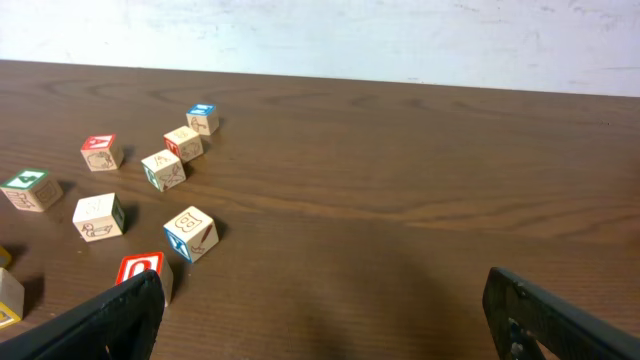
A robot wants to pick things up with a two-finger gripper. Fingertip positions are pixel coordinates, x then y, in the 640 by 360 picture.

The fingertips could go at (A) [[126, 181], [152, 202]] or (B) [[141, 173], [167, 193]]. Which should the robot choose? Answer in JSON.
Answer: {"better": "B", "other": "misses"}

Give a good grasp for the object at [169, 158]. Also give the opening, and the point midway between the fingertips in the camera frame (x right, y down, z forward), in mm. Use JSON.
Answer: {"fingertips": [[141, 168], [181, 192]], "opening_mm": 69, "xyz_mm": [-168, 2, 348]}

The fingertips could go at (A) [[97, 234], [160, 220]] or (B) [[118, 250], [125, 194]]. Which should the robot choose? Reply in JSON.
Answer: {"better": "B", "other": "finger_hits_object"}

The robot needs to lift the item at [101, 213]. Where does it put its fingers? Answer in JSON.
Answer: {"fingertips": [[72, 230], [135, 217]]}

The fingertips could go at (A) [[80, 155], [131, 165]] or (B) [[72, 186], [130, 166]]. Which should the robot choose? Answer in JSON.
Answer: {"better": "A", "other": "slips"}

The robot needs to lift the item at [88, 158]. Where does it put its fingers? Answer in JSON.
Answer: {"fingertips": [[82, 161], [130, 158]]}

